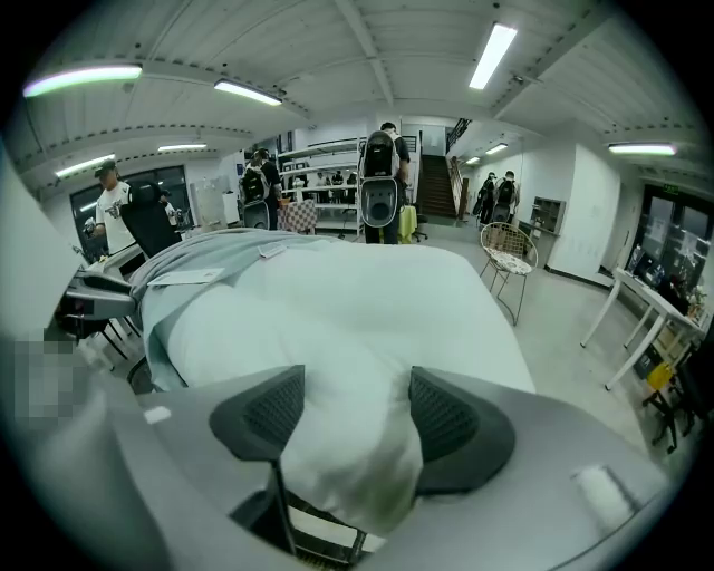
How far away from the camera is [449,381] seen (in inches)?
2.74

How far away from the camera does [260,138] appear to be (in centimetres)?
354.2

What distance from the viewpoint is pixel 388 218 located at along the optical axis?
1339 millimetres

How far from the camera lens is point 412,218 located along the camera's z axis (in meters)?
1.917

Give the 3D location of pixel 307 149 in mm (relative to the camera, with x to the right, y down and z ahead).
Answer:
(-1005, -2873, 2937)

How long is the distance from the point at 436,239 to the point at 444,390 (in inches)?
149.20

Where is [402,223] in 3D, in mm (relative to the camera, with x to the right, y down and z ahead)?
(555, -727, 1877)

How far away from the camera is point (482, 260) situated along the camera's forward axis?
7.696 feet

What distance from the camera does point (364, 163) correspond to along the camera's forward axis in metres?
1.256

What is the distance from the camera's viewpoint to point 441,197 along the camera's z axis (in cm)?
519.4

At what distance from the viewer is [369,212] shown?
1.374 metres

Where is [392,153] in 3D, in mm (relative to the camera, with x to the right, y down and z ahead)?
(309, -1097, 1172)

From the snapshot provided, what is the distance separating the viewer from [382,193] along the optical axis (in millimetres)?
1295
